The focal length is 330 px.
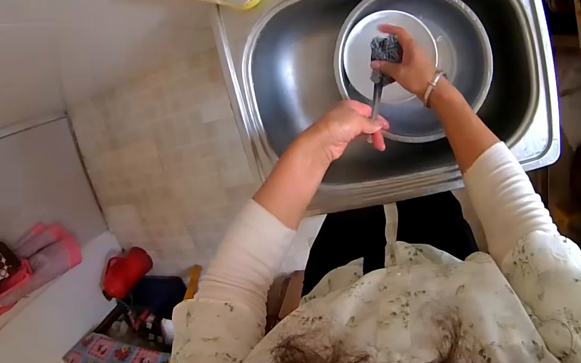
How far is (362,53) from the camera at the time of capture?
19.24 inches

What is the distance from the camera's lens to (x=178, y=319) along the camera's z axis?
1.017 feet

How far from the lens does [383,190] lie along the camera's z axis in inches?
19.45

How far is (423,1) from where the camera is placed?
43.6 cm

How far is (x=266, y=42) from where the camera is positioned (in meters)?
0.501

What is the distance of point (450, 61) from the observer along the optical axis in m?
0.491

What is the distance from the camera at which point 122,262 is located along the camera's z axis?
149.5 centimetres

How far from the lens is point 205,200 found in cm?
155.5

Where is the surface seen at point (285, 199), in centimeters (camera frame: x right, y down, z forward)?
(-0.7, 2.1, 39.3)

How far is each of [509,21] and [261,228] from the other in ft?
1.472

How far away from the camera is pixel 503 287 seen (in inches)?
9.07

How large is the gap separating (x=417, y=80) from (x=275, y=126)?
0.824ft

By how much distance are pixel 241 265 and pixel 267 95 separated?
0.962 feet

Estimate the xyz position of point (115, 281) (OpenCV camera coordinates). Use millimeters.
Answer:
(-875, 520, 1429)

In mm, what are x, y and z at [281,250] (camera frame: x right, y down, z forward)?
(-12, 85, 400)

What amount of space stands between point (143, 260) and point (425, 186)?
5.403ft
